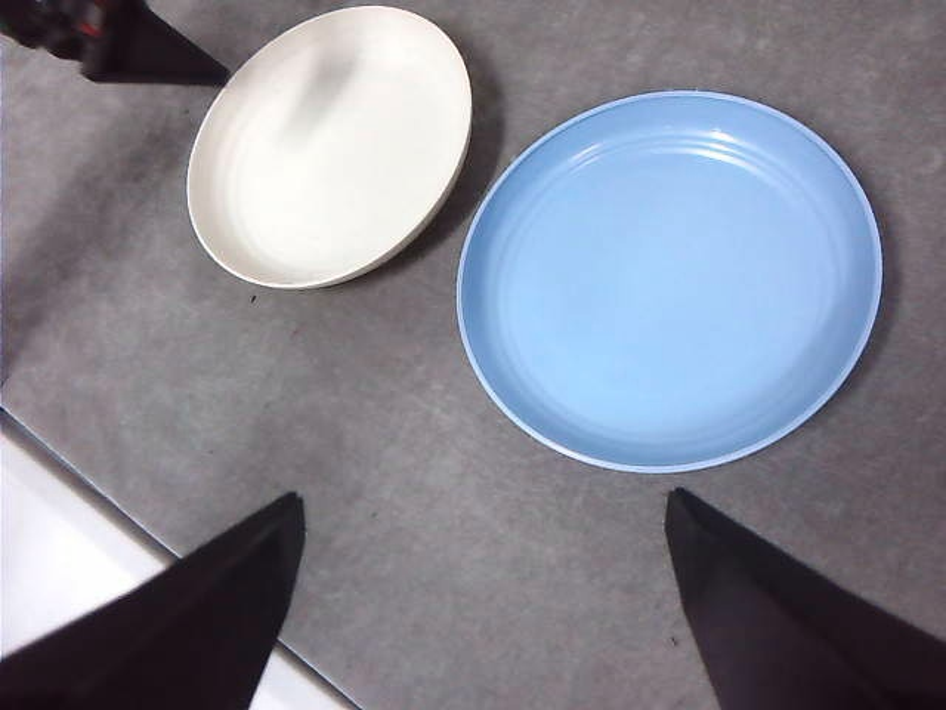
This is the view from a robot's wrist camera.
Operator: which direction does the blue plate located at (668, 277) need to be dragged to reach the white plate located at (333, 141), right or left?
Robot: left
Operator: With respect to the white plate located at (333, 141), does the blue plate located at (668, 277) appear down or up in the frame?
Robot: down
